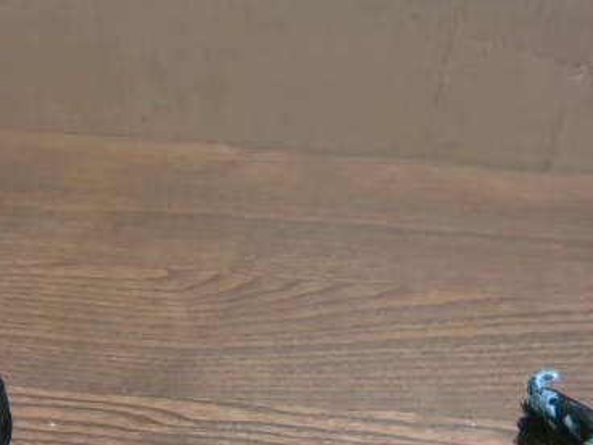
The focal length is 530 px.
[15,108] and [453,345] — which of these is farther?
[15,108]

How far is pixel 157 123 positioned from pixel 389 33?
0.917 feet

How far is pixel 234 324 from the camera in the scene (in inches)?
13.94

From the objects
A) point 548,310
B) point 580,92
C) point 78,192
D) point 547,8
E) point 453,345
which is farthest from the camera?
point 580,92

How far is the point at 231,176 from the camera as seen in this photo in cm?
54.6

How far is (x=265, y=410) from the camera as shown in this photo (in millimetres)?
296

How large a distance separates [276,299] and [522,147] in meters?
0.398

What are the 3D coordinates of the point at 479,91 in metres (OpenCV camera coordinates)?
(0.203, -0.146, 0.592)

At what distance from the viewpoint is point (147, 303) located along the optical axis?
36.4cm

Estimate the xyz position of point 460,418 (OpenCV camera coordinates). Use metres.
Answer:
(0.094, 0.113, 0.306)

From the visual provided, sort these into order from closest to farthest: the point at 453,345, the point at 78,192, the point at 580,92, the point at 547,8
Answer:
1. the point at 453,345
2. the point at 78,192
3. the point at 547,8
4. the point at 580,92

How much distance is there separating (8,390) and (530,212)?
0.483 meters

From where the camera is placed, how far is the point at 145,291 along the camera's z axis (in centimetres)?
37.6

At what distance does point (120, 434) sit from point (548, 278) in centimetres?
34.9

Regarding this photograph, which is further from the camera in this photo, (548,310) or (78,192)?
(78,192)

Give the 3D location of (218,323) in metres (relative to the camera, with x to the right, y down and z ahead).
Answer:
(-0.053, 0.068, 0.354)

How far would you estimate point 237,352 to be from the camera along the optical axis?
13.13 inches

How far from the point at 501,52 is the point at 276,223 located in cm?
31.7

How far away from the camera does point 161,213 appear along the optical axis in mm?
472

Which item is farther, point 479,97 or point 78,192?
point 479,97

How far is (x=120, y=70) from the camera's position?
0.578 m

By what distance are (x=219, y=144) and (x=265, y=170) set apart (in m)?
0.085

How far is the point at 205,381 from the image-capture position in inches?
12.20
